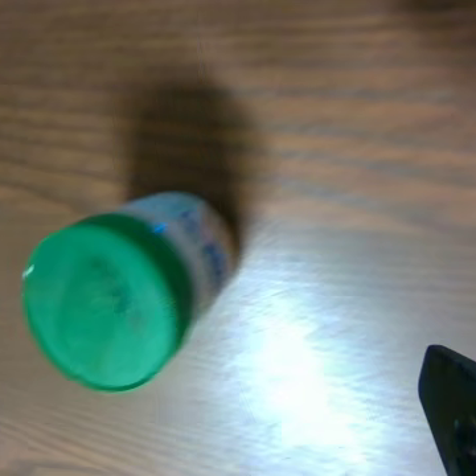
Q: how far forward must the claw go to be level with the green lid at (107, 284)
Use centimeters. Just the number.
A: 6.2
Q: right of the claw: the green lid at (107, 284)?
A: no
